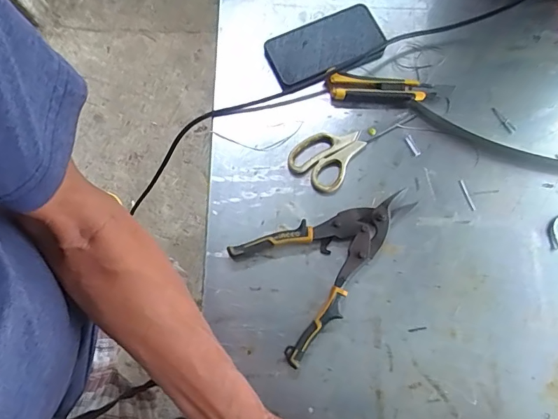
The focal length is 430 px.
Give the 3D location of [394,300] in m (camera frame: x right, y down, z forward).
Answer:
(0.143, 0.112, 0.530)

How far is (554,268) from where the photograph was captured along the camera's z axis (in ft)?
1.770

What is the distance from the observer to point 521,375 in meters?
0.508

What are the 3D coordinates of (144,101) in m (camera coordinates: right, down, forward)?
(-0.454, -0.363, 1.448)

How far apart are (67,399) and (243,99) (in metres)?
0.423

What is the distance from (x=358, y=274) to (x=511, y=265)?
0.641 ft

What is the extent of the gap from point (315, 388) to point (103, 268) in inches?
11.34

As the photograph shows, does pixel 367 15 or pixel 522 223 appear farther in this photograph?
pixel 367 15

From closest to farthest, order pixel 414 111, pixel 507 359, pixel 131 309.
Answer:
1. pixel 131 309
2. pixel 507 359
3. pixel 414 111

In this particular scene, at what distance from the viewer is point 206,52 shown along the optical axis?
1.488 m

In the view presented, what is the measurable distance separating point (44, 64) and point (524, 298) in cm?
56.1

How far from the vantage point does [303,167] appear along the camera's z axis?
570 mm

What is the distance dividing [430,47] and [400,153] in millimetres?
176

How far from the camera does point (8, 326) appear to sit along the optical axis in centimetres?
28.6

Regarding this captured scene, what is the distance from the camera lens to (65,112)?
0.290 m

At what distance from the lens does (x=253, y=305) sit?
526 mm

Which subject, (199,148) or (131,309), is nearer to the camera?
(131,309)

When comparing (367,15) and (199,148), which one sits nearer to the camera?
(367,15)

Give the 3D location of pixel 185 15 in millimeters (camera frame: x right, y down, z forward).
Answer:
(-339, -706, 1562)

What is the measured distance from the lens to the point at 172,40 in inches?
59.80

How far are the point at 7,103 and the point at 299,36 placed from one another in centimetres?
45.5

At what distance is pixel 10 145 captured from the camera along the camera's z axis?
0.240 meters

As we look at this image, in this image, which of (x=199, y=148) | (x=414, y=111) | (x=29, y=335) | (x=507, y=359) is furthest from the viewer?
(x=199, y=148)
